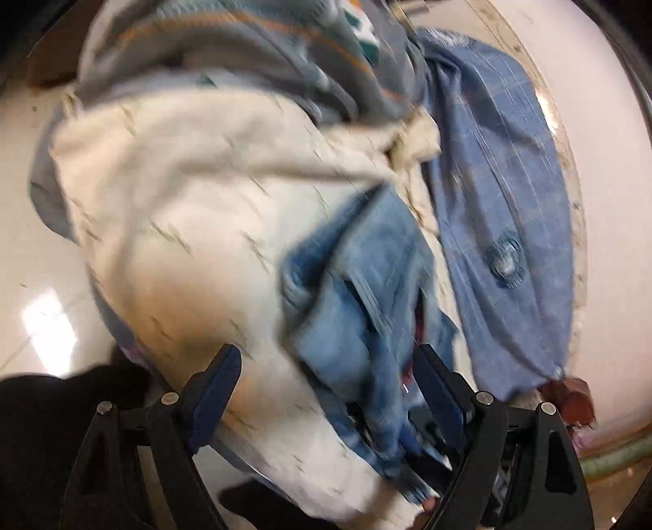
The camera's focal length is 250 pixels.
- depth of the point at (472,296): 53.8 centimetres
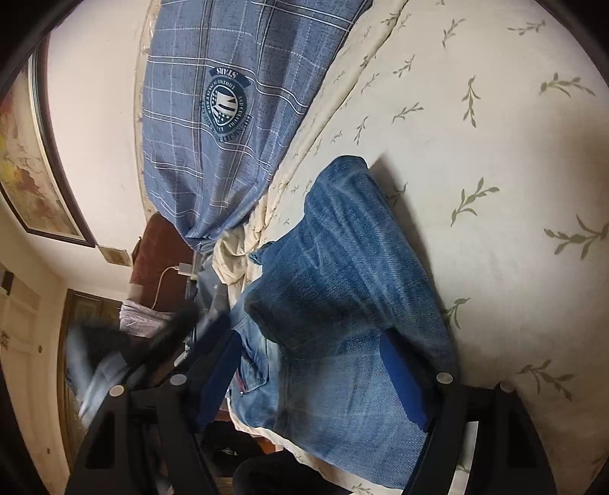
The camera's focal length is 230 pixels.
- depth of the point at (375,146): 14.6 centimetres
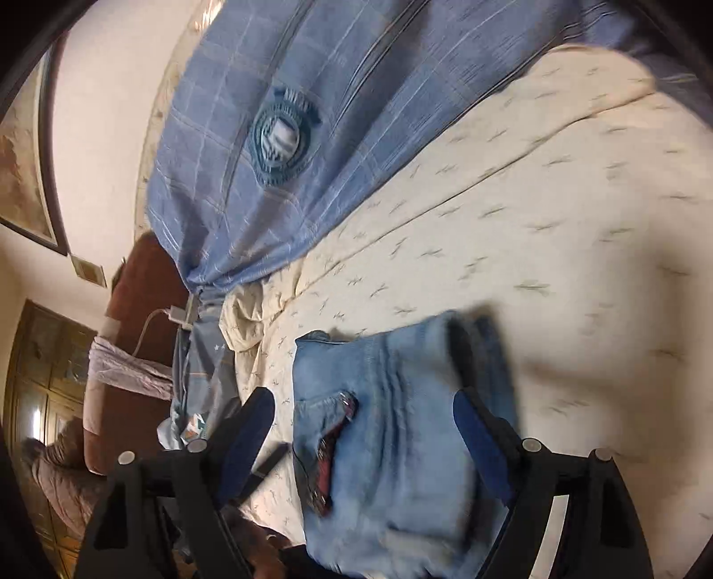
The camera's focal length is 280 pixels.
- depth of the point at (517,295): 16.5 centimetres
